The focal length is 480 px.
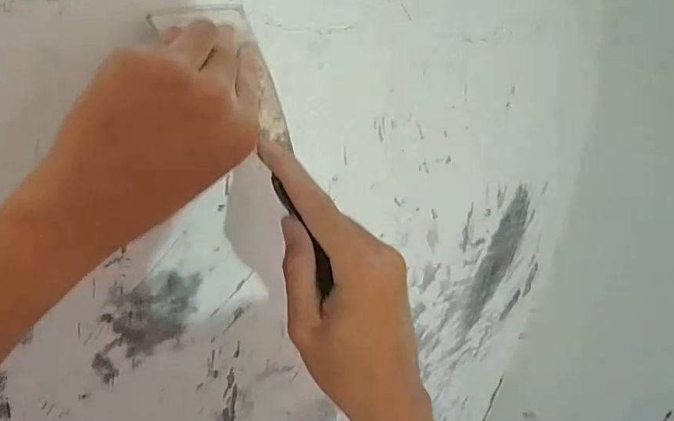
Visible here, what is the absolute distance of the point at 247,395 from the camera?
0.458 metres

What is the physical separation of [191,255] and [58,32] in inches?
7.51

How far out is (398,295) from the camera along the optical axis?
0.254 metres

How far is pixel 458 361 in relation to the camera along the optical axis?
2.655 ft

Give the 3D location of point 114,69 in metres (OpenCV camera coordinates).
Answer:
(-0.088, -0.061, 0.176)

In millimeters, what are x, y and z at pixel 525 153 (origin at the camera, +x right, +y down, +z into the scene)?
(290, -89, 684)

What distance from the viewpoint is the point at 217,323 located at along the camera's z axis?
394 millimetres

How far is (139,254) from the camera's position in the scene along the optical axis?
317 millimetres

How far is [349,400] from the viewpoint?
249mm

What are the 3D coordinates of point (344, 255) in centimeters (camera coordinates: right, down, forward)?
(0.4, 2.3, 24.4)

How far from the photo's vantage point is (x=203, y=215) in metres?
0.346

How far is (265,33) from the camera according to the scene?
0.318 m

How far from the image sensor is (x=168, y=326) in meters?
0.358
